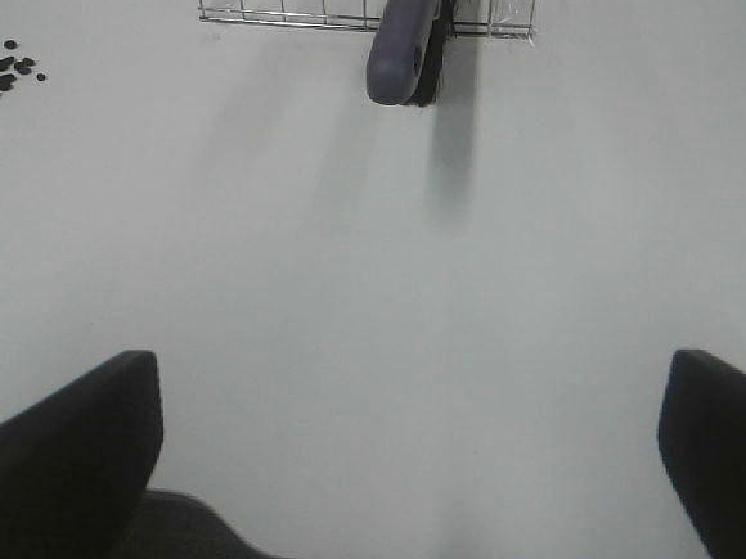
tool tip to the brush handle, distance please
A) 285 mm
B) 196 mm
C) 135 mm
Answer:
A) 285 mm
